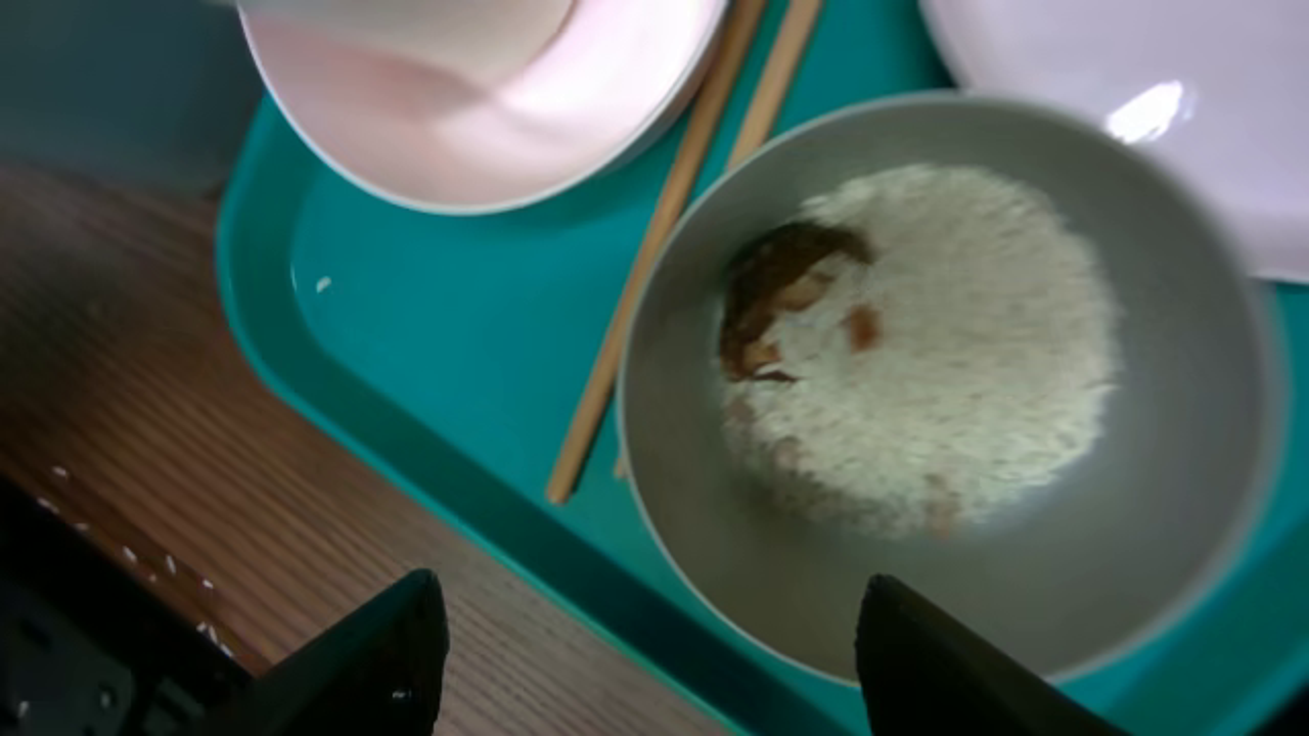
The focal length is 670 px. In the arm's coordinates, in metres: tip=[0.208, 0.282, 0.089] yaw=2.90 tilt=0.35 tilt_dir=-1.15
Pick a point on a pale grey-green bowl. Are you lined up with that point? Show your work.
Pale grey-green bowl: at (1085, 575)
Going straight down, the gripper lands at: (713, 464)
Offset right in the image ≈ 0.080 m
Offset up in the image ≈ -0.014 m
Image right, in the arm's axes = (cos(yaw), sin(yaw)) = (cos(2.90), sin(2.90)) = (-0.971, 0.239)
Image up, in the arm's axes = (-sin(yaw), cos(yaw)) = (-0.239, -0.971)
Move = offset right × image right + offset up × image up = 0.080 × (-0.971, 0.239) + (-0.014) × (-0.239, -0.971) = (-0.074, 0.033) m
New position = tip + move = (0.208, 0.282) + (-0.074, 0.033) = (0.134, 0.315) m
Length of the move = √((-0.074)² + 0.033²) = 0.081 m
Lined up (within 0.02 m)? 0.081 ≥ 0.02, so no
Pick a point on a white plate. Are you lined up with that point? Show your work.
White plate: at (1179, 70)
Going straight down, the gripper lands at: (713, 464)
Offset right in the image ≈ 0.100 m
Offset up in the image ≈ 0.093 m
Image right, in the arm's axes = (cos(yaw), sin(yaw)) = (cos(2.90), sin(2.90)) = (-0.971, 0.239)
Image up, in the arm's axes = (-sin(yaw), cos(yaw)) = (-0.239, -0.971)
Move = offset right × image right + offset up × image up = 0.100 × (-0.971, 0.239) + 0.093 × (-0.239, -0.971) = (-0.119, -0.066) m
New position = tip + move = (0.208, 0.282) + (-0.119, -0.066) = (0.089, 0.216) m
Length of the move = √((-0.119)² + (-0.066)²) = 0.136 m
Lined up (within 0.02 m)? 0.136 ≥ 0.02, so no
